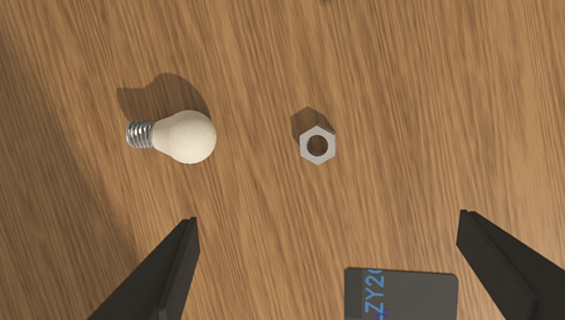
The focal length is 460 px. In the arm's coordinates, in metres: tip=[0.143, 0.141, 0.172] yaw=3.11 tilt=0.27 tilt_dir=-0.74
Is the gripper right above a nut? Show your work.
Nut: pixel (315, 155)
Where the gripper would land: (347, 166)
Offset right in the image ≈ -0.014 m
Offset up in the image ≈ 0.007 m
Image right, in the arm's axes = (cos(yaw), sin(yaw)) = (cos(3.11), sin(3.11)) = (-1.000, 0.032)
Image up, in the arm's axes = (-sin(yaw), cos(yaw)) = (-0.032, -1.000)
Move = offset right * image right + offset up * image up = -0.014 * (-1.000, 0.032) + 0.007 * (-0.032, -1.000) = (0.014, -0.007) m
Target = tip + move = (0.143, 0.141) + (0.014, -0.007) = (0.157, 0.134) m
Distance to move = sqrt(0.014^2 + (-0.007)^2) = 0.016 m
Lined up (within 0.02 m)? 0.016 < 0.02, so yes
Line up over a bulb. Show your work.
Bulb: pixel (175, 136)
Where the gripper would land: (347, 166)
Offset right in the image ≈ -0.076 m
Offset up in the image ≈ 0.019 m
Image right, in the arm's axes = (cos(yaw), sin(yaw)) = (cos(3.11), sin(3.11)) = (-1.000, 0.032)
Image up, in the arm's axes = (-sin(yaw), cos(yaw)) = (-0.032, -1.000)
Move = offset right * image right + offset up * image up = -0.076 * (-1.000, 0.032) + 0.019 * (-0.032, -1.000) = (0.075, -0.021) m
Target = tip + move = (0.143, 0.141) + (0.075, -0.021) = (0.218, 0.120) m
Distance to move = sqrt(0.075^2 + (-0.021)^2) = 0.078 m
Lined up before the move (within 0.02 m)? 0.078 >= 0.02, so no
